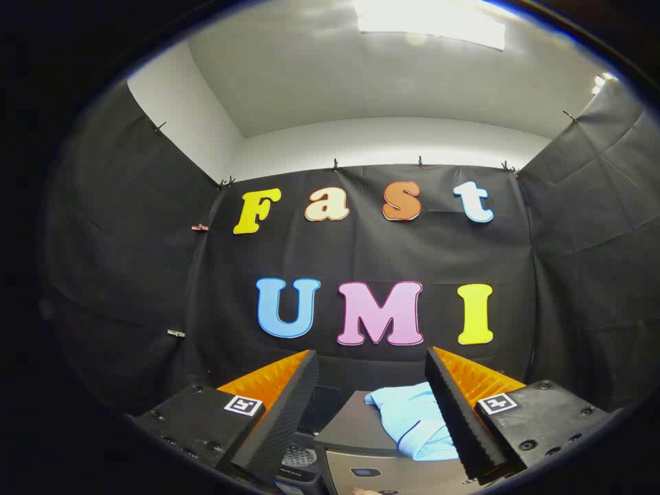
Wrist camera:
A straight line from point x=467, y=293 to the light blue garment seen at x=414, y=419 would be 27.3in long.
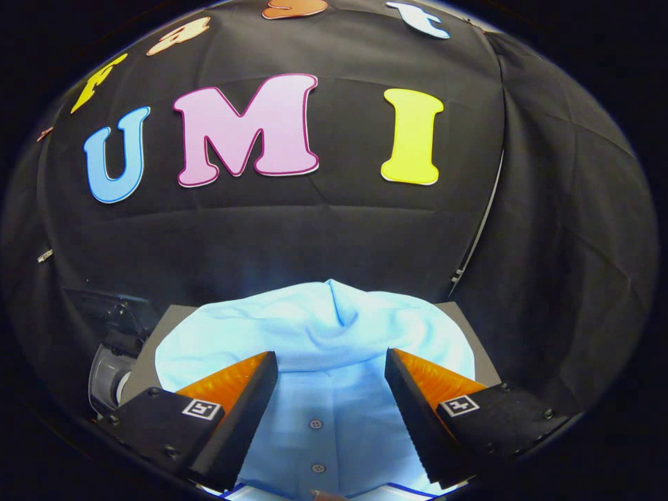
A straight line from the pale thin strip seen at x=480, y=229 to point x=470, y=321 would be 14.5in long.
